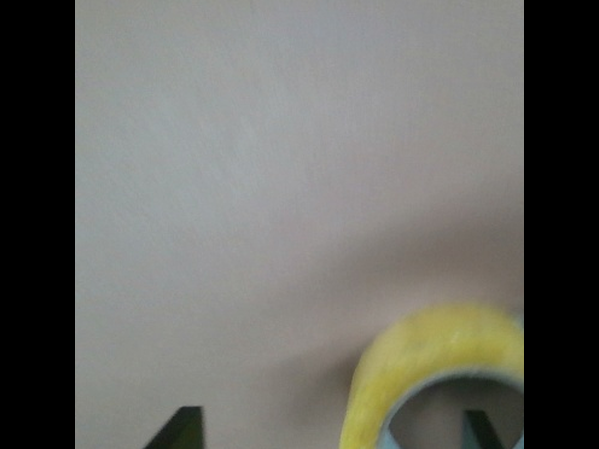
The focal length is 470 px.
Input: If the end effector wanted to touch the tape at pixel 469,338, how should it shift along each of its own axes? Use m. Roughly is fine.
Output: right by 0.05, up by 0.03, forward by 0.01
